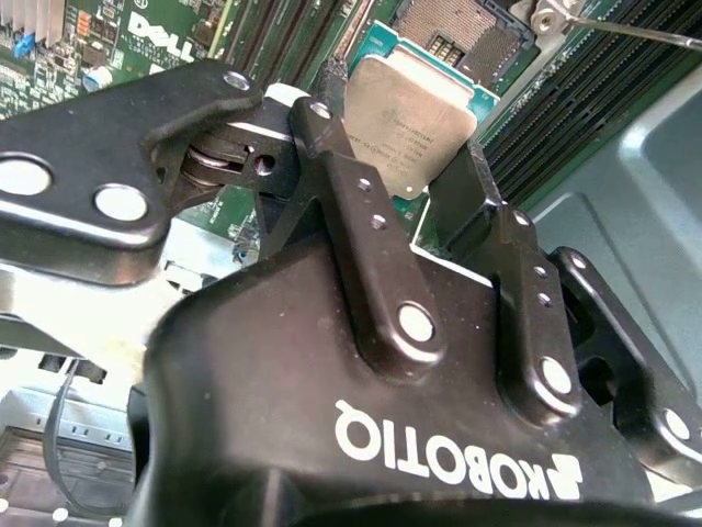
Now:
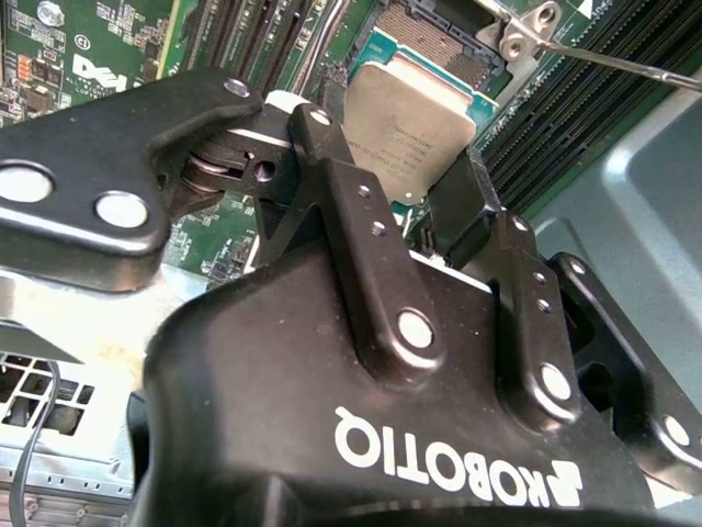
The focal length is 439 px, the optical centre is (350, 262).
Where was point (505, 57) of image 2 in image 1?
[535, 31]
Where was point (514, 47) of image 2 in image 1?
[545, 21]
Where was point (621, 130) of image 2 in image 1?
[638, 108]
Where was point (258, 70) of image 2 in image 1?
[302, 37]
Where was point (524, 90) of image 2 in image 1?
[550, 65]
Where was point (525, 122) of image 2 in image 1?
[549, 96]
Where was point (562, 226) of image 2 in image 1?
[578, 200]
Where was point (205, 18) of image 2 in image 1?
out of view
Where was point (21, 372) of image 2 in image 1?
hidden
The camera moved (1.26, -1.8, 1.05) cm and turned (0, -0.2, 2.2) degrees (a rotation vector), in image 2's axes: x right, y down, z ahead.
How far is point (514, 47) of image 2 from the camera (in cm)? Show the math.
Same point in image 1: (545, 21)
Lens distortion: small
Corrected for the turn = (545, 21) rotated by (0, 0.2, -2.2) degrees = (537, 13)
Shift in y = 13 - 47 = -34 px
Pixels from centre = 13 - 262 = -249 px
Depth = (focal length * move down - pixels from centre * move ahead) / shift = (439 * (-1.8) - (-249) * 1.05) / (-34) = (-790.2 - (-261.45)) / (-34) = -528.75 / (-34) = 15.6 cm
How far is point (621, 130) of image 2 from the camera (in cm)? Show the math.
Same point in image 1: (638, 108)
Lens distortion: small
Corrected for the turn = (638, 108) rotated by (0, 0.2, -2.2) degrees = (634, 97)
Shift in y = 97 - 130 = -33 px
Pixels from centre = 97 - 262 = -165 px
Depth = (focal length * move down - pixels from centre * move ahead) / shift = (439 * (-1.8) - (-165) * 1.05) / (-33) = (-790.2 - (-173.25)) / (-33) = -616.95 / (-33) = 18.7 cm
